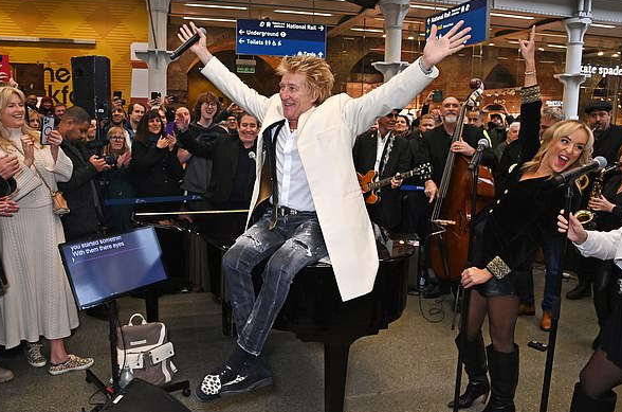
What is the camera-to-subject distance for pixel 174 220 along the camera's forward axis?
3.77m

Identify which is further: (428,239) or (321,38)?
(321,38)

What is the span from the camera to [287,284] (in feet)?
8.17

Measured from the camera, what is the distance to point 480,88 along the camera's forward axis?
11.9ft

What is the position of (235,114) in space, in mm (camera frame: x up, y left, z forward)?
(1125, 936, 7022)

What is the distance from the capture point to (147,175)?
510 centimetres

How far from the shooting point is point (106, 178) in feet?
16.5

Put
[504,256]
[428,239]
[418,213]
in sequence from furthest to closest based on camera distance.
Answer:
[418,213], [428,239], [504,256]

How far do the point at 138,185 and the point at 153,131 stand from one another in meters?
0.51

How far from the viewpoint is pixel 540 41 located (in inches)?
606

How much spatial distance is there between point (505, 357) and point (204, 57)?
85.0 inches

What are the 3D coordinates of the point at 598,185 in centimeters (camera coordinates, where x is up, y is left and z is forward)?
(17, -236, 471)

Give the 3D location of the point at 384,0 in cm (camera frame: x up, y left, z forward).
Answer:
(391, -140, 1087)

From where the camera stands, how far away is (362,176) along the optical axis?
193 inches

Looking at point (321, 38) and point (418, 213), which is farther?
point (321, 38)

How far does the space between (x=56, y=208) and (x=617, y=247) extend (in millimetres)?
3084

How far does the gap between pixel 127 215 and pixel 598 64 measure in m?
14.6

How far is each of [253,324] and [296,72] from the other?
1167mm

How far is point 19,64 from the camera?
1176 centimetres

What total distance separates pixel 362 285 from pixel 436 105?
11716mm

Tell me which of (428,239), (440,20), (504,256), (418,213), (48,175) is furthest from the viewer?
(440,20)

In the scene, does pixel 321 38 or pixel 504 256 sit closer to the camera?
pixel 504 256

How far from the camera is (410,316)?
4878mm
